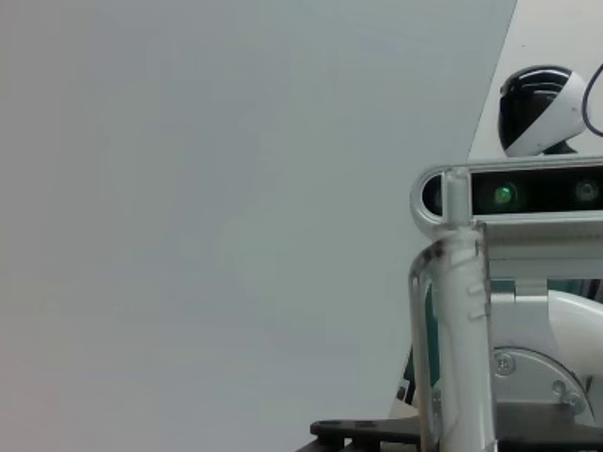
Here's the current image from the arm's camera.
1. what's the real distance the spot at pixel [458, 49] to the spot at pixel [324, 156]
I need it in centimetres. Round it. Leave out the unit.
13
2. What's the camera's distance to the spot at pixel [301, 63]? I need it in centimetres. Round it. Leave out the unit.
73
3. Estimate the distance between the camera and the spot at pixel [382, 120]. I need it in centimetres. Round it. Leave out the unit.
73
4. What's the camera's distance to the spot at pixel [324, 156]? I need it in centimetres. Round it. Leave out the unit.
74
5. Tell me the distance from the viewpoint to the spot at pixel [41, 83]. I need it in centimetres. Round it. Leave out the unit.
74
6. Distance of the spot at pixel [382, 120] relative to the spot at pixel [301, 63]? I need it in centimetres. Round it. Leave out the unit.
8
7. Please verify whether the lens is less than 30 cm from the spot at pixel [91, 229]. (Y/N)
N.
